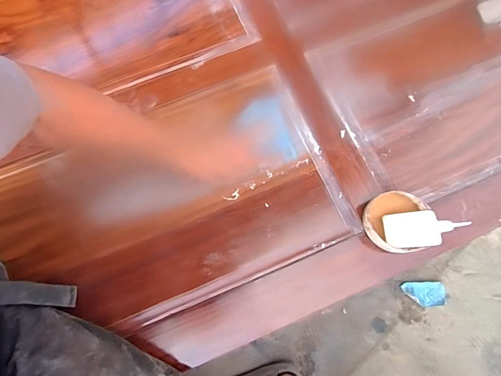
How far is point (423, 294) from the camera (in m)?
0.899
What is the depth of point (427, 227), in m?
0.473
